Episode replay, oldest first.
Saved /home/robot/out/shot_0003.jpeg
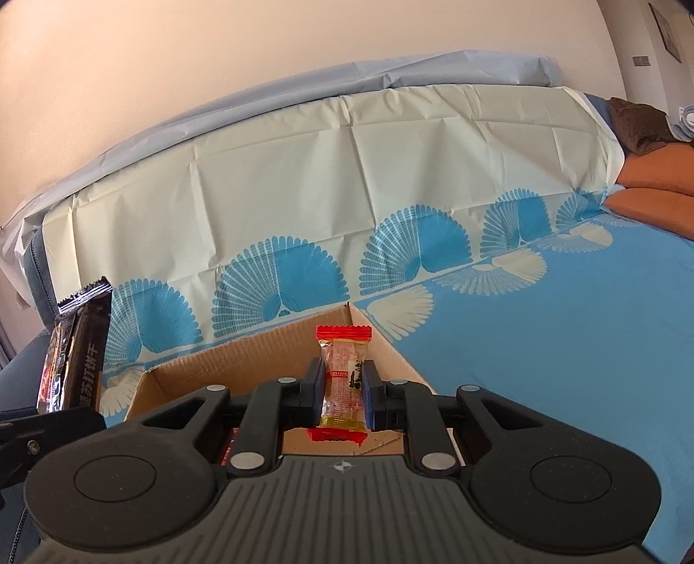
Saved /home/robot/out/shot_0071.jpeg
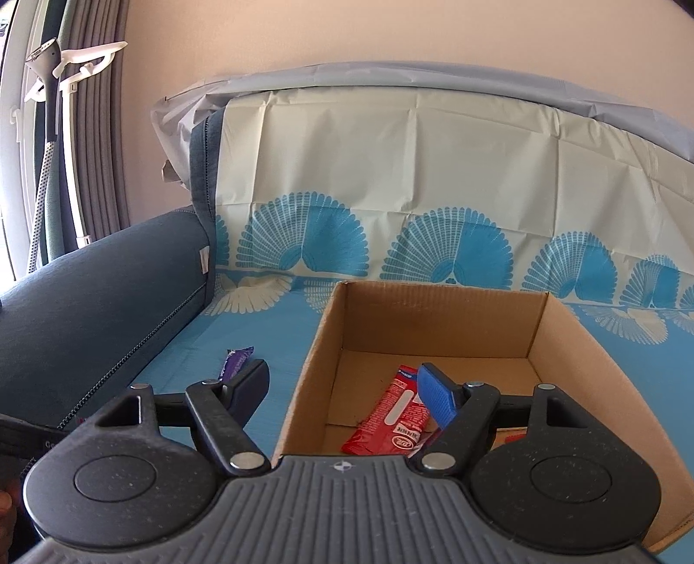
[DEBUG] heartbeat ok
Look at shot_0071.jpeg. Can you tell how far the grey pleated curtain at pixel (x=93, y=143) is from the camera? 65.7 centimeters
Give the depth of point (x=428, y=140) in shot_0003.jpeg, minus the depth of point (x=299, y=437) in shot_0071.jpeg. 45.4 centimeters
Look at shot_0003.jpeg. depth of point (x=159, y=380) 34.4 centimeters
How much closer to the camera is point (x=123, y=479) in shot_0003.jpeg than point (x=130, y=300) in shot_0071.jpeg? 34.2 centimeters
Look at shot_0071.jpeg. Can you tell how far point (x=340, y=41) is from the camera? 62.6 centimeters
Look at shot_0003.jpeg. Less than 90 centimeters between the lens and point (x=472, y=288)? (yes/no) Yes
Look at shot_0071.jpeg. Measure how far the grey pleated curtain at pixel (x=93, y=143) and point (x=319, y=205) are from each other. 73.4 centimeters
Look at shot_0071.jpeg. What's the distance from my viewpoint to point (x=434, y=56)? 61.4 centimeters
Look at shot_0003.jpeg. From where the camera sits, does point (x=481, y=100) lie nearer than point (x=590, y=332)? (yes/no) No
